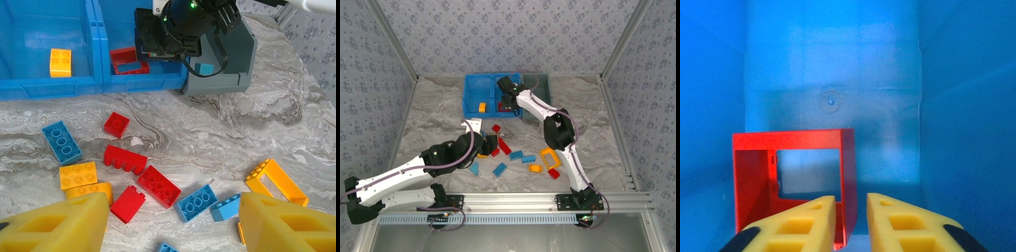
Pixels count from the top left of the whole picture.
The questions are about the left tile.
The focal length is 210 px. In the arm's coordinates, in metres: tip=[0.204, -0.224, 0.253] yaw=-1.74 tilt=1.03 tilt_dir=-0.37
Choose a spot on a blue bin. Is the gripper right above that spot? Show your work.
Blue bin: at (53, 86)
Spot straight below the gripper: (120, 235)
Gap right in the picture: about -0.129 m
Gap up in the picture: about 0.192 m
Picture right, in the arm's axes = (cos(yaw), sin(yaw)) = (cos(-1.74), sin(-1.74)) = (-0.168, -0.986)
Picture up, in the arm's axes = (-sin(yaw), cos(yaw)) = (0.986, -0.168)
Move = gap right * picture right + gap up * picture up = -0.129 * (-0.168, -0.986) + 0.192 * (0.986, -0.168) = (0.211, 0.095) m
Target = tip + move = (0.204, -0.224) + (0.211, 0.095) = (0.415, -0.129) m
Length of the move = sqrt(0.211^2 + 0.095^2) = 0.231 m
Lined up (within 0.02 m)? 0.231 >= 0.02, so no
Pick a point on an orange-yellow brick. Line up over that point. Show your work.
Orange-yellow brick: at (59, 61)
Spot straight below the gripper: (120, 235)
Gap right in the picture: about -0.136 m
Gap up in the picture: about 0.251 m
Picture right, in the arm's axes = (cos(yaw), sin(yaw)) = (cos(-1.74), sin(-1.74)) = (-0.168, -0.986)
Picture up, in the arm's axes = (-sin(yaw), cos(yaw)) = (0.986, -0.168)
Move = gap right * picture right + gap up * picture up = -0.136 * (-0.168, -0.986) + 0.251 * (0.986, -0.168) = (0.270, 0.092) m
Target = tip + move = (0.204, -0.224) + (0.270, 0.092) = (0.474, -0.132) m
Length of the move = sqrt(0.270^2 + 0.092^2) = 0.285 m
Already lined up (within 0.02 m)? 0.285 >= 0.02, so no
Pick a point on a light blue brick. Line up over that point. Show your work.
Light blue brick: at (206, 68)
Spot straight below the gripper: (120, 235)
Gap right in the picture: about 0.143 m
Gap up in the picture: about 0.329 m
Picture right, in the arm's axes = (cos(yaw), sin(yaw)) = (cos(-1.74), sin(-1.74)) = (-0.168, -0.986)
Picture up, in the arm's axes = (-sin(yaw), cos(yaw)) = (0.986, -0.168)
Move = gap right * picture right + gap up * picture up = 0.143 * (-0.168, -0.986) + 0.329 * (0.986, -0.168) = (0.300, -0.196) m
Target = tip + move = (0.204, -0.224) + (0.300, -0.196) = (0.504, -0.420) m
Length of the move = sqrt(0.300^2 + (-0.196)^2) = 0.358 m
Already lined up (within 0.02 m)? 0.358 >= 0.02, so no
